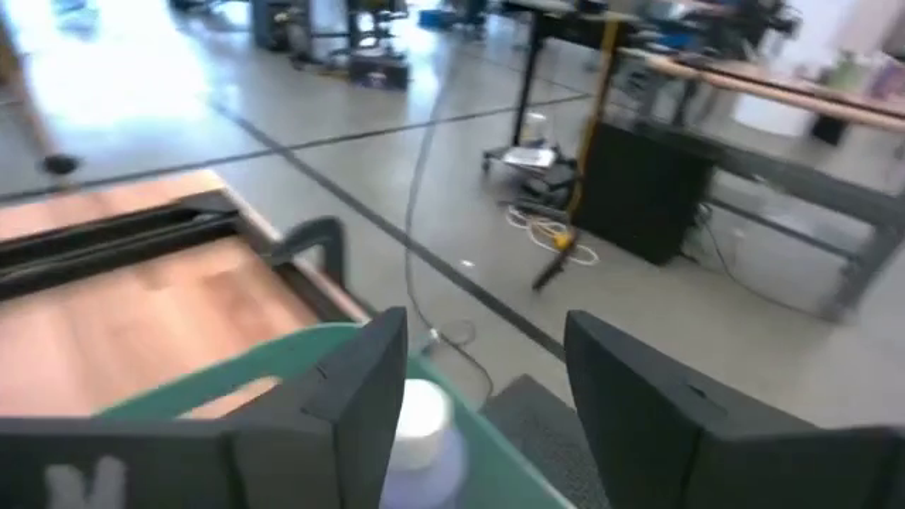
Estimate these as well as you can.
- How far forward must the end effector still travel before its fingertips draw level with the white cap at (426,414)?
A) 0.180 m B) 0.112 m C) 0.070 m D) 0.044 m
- D
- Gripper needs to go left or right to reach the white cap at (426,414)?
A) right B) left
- B
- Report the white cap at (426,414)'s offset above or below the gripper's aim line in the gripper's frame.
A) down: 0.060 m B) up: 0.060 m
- A
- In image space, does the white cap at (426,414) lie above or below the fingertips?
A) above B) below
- B
